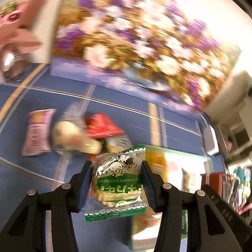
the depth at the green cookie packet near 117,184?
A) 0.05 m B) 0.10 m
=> B
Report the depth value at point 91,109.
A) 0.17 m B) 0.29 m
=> B
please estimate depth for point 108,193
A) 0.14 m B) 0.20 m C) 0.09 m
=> C
